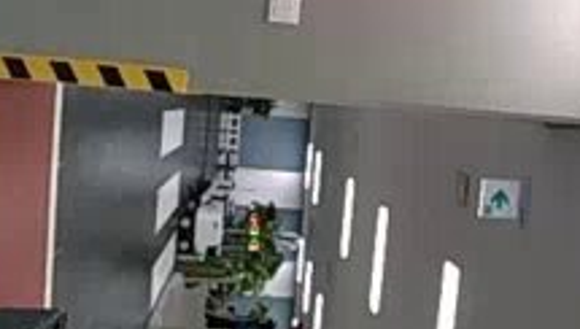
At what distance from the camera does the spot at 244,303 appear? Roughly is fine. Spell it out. Seven hundred thirty-seven centimetres.
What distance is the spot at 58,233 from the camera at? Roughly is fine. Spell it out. Three hundred fifteen centimetres.
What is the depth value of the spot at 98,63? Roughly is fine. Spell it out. Two hundred twenty centimetres.
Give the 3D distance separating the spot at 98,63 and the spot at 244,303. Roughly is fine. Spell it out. Five hundred fifty-nine centimetres.
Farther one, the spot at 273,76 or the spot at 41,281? The spot at 41,281.
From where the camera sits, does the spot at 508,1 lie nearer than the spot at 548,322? Yes.
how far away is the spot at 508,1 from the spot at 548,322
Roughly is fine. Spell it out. One hundred seventy centimetres.
